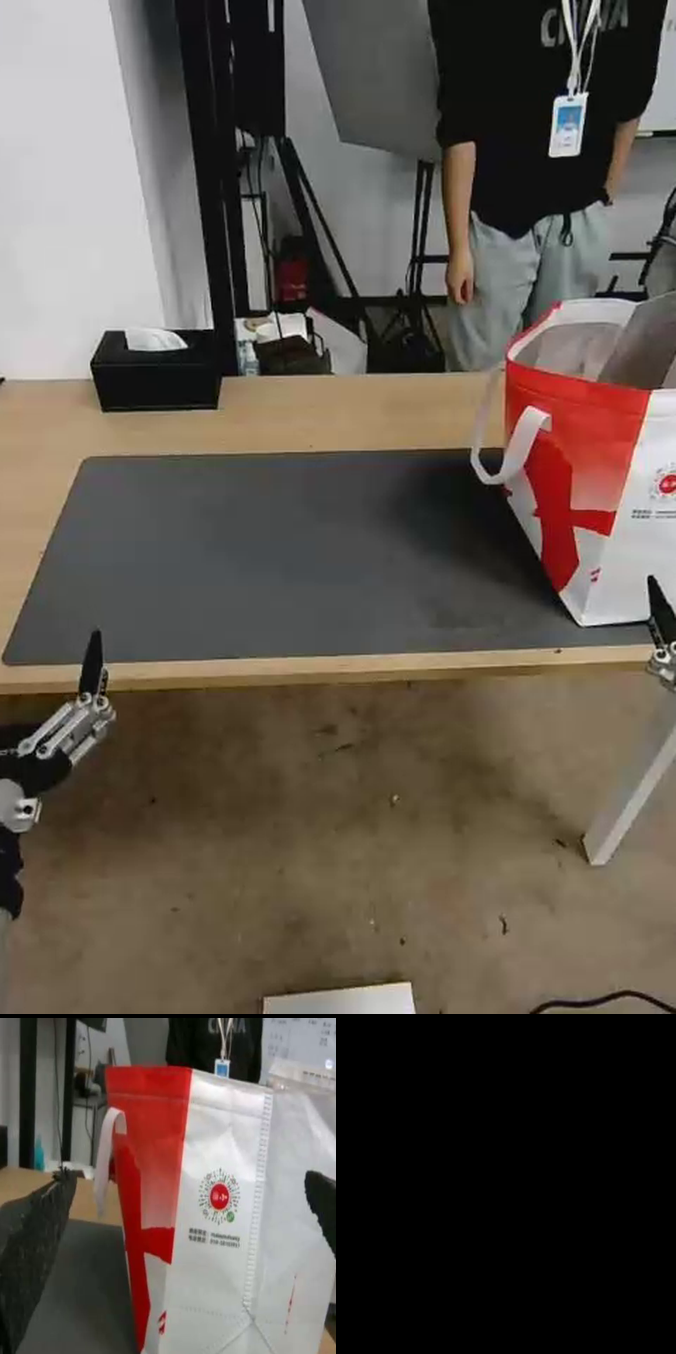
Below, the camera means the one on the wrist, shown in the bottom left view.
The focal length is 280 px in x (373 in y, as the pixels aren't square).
Measured from the camera, the takeout bag located at (240, 1214) is 0.307 metres away.
Of point (3, 1318) and point (271, 1260), the more distant from the viewpoint is point (271, 1260).
The range from the camera to the round red logo located at (219, 1196) is 0.303 metres.
